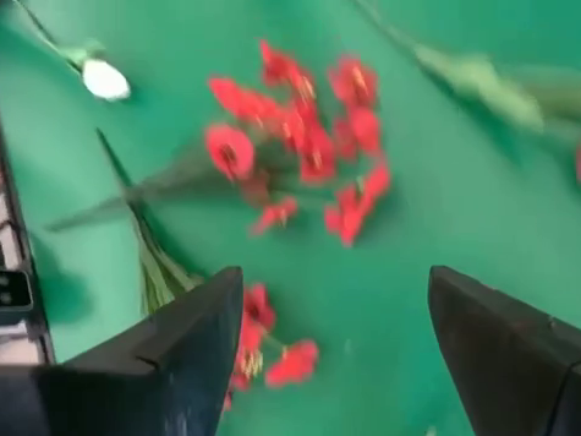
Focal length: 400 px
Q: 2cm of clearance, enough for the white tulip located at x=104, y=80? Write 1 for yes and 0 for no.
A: 0
